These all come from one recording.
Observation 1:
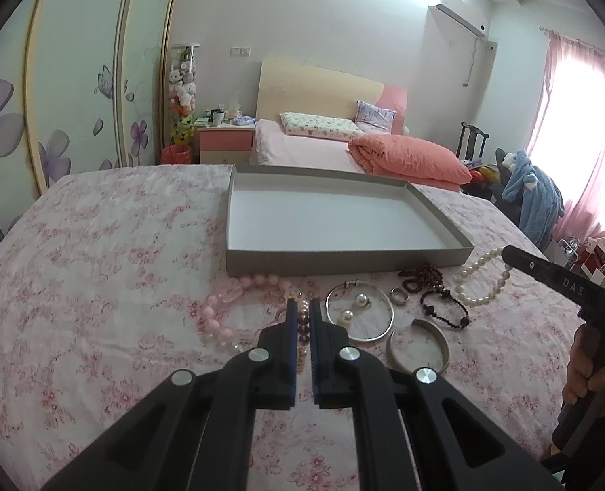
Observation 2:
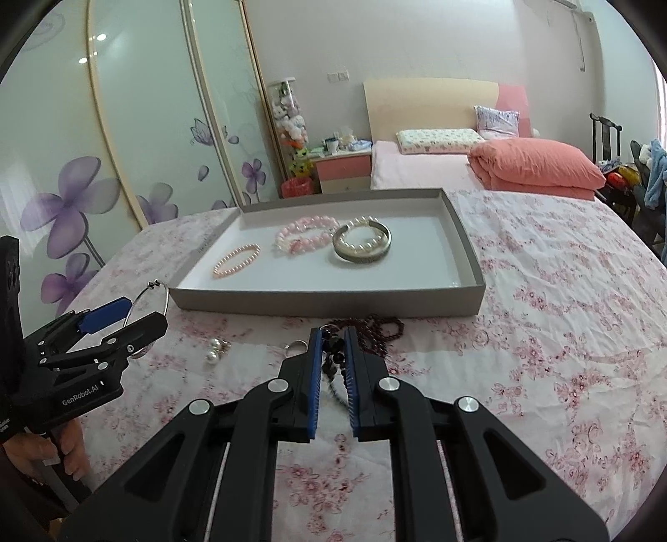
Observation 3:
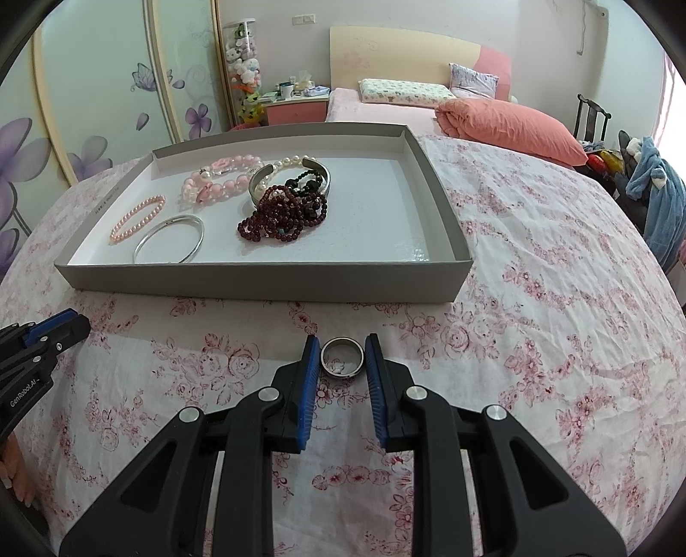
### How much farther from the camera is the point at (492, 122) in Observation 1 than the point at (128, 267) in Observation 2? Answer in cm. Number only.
159.7

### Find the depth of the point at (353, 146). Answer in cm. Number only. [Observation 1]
157.8

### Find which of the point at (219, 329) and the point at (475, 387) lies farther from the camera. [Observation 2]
point at (219, 329)

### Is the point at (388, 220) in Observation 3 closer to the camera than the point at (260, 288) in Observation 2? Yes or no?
yes

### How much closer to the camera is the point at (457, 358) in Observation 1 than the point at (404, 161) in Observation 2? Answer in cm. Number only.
129.0

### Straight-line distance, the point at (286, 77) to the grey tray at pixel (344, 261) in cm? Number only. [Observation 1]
213.5

